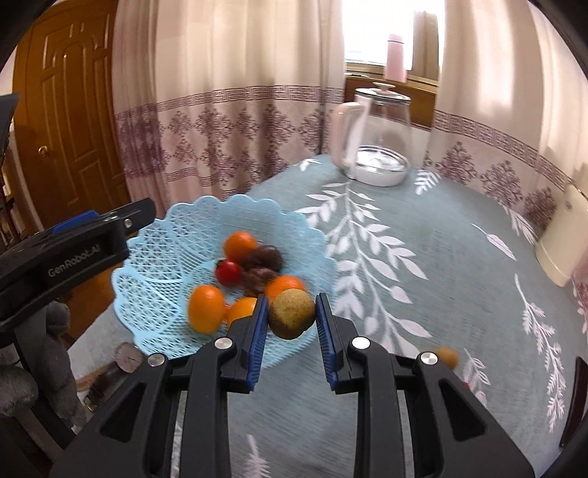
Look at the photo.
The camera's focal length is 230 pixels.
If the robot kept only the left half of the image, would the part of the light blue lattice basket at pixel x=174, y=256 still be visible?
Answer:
yes
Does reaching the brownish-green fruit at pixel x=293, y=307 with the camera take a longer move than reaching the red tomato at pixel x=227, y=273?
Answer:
no
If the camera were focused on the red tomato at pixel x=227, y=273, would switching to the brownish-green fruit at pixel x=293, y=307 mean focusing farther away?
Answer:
no
